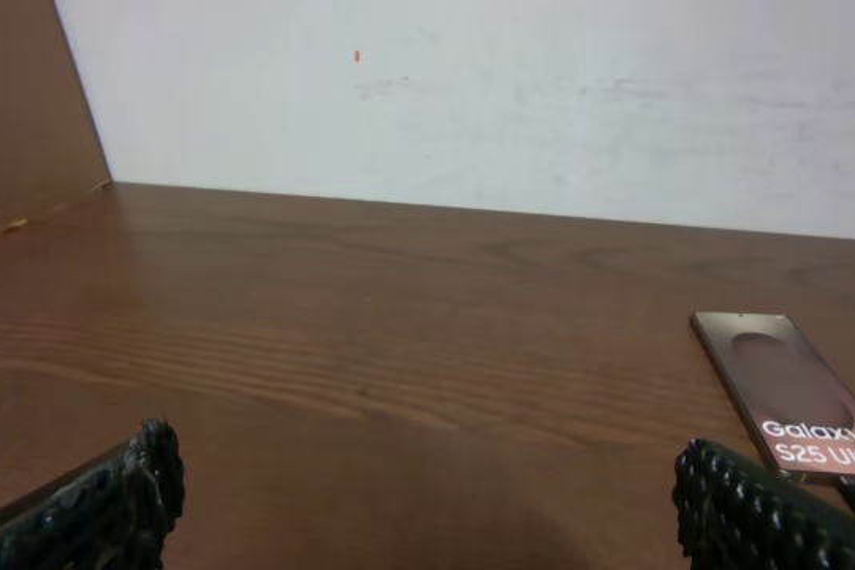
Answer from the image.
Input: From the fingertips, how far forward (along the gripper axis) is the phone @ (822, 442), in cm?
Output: 16.2 cm
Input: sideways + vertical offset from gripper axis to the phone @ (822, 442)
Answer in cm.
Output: 23.0 cm to the right and 14.6 cm down
